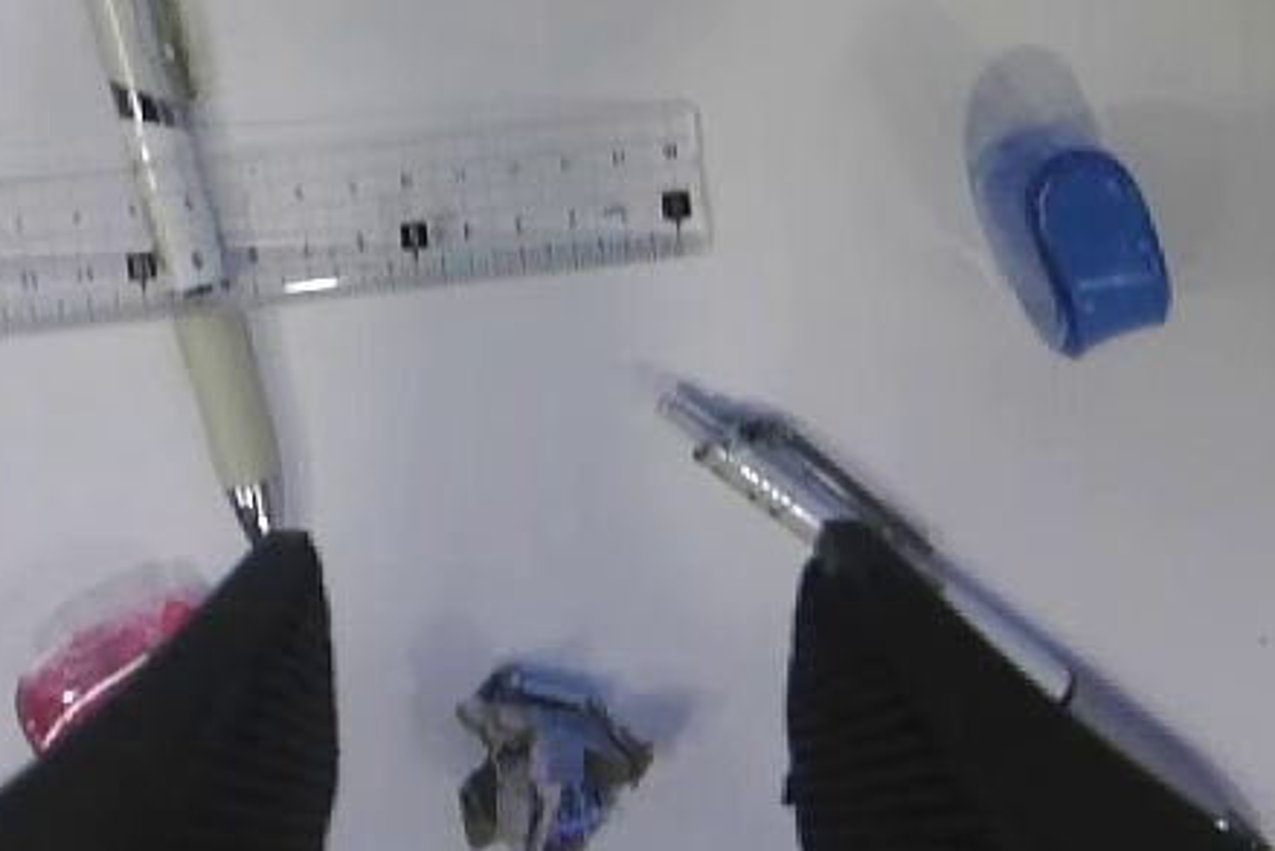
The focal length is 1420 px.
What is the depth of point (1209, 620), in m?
0.280
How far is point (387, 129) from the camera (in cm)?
27.0
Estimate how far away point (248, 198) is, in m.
0.267
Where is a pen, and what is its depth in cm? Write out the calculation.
Location: (756, 451)
Opposite edges: (675, 389), (1258, 836)
Size in the image = √((1258 − 675)² + (836 − 389)²) = 735 px
Actual size ≈ 14.3 cm
Depth = focal length × actual size ÷ size in the image = 1420 × 14.3 ÷ 735 = 27.6 cm
